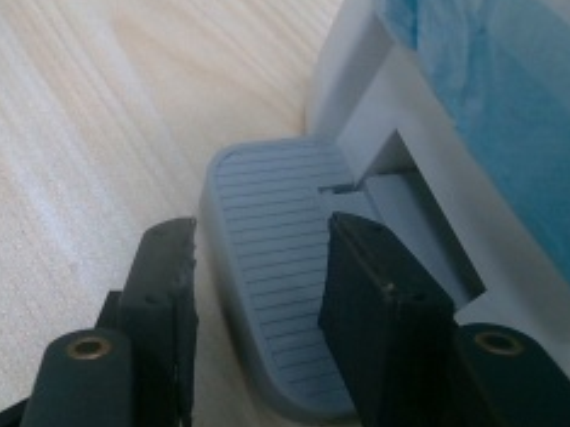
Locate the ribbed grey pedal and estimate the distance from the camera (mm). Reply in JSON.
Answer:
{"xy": [270, 297], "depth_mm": 112}

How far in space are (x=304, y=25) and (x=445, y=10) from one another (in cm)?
11.6

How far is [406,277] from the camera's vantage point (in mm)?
76

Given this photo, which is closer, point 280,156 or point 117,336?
point 117,336

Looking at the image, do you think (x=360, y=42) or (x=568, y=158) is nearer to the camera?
(x=568, y=158)

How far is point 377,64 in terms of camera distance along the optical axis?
124 mm

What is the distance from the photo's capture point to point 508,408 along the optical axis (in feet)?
0.192

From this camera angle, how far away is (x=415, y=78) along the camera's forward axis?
0.380 ft

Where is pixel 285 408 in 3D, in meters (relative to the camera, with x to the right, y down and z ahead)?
(0.000, 0.039, 0.106)

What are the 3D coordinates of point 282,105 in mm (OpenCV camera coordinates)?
(-1, -34, 166)

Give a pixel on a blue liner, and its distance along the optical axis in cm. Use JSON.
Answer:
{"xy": [537, 115], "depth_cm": 7.4}

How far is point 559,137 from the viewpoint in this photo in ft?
0.235

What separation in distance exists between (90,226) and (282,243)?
4.5 centimetres

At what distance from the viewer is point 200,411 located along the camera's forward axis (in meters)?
0.106

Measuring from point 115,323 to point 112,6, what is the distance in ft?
0.418

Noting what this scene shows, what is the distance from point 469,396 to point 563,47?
0.137 feet

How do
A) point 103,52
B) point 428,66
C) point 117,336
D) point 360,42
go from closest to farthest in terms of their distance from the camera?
point 117,336, point 428,66, point 360,42, point 103,52

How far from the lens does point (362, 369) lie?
3.10 inches

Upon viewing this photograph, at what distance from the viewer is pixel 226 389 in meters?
0.110
